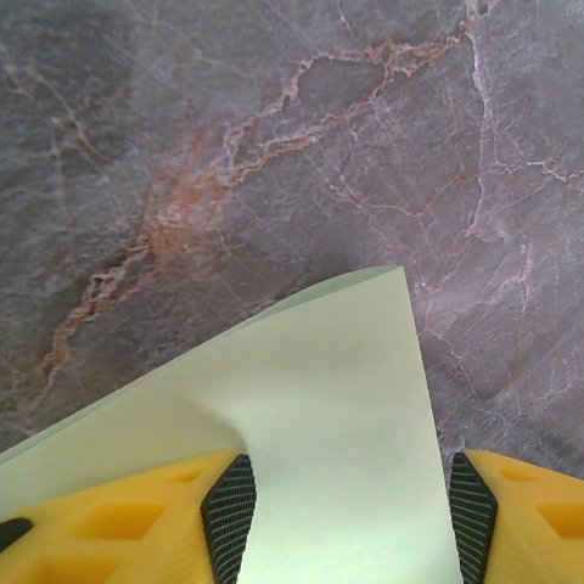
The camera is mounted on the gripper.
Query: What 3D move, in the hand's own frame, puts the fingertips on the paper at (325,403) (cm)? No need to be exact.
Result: left 0 cm, up 1 cm and forward 1 cm
